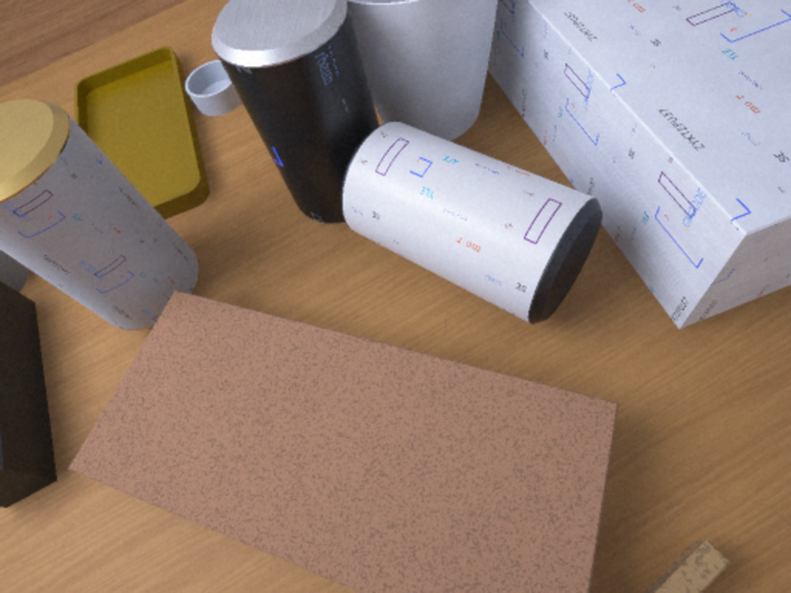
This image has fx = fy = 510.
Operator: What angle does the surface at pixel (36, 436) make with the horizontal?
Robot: roughly 90 degrees
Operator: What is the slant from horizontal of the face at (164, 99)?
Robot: roughly 0 degrees
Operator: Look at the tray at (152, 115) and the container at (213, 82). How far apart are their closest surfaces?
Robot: roughly 0.2 in
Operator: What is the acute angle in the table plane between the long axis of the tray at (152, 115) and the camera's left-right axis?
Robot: roughly 70 degrees
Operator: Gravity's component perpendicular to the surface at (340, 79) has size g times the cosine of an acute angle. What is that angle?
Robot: roughly 90 degrees
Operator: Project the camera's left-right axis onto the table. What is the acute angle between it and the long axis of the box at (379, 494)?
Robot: roughly 19 degrees
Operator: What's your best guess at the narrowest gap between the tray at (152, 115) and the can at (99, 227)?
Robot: roughly 0.8 in
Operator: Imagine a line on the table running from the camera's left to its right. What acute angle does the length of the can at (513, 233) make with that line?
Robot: roughly 37 degrees
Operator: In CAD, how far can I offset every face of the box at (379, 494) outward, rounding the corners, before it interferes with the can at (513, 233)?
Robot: roughly 1.2 in
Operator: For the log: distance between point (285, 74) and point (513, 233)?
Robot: roughly 4.8 in
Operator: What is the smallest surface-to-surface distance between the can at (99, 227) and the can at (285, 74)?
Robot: roughly 2.8 in
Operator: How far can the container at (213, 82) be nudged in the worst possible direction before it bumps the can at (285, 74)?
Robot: roughly 3.9 in
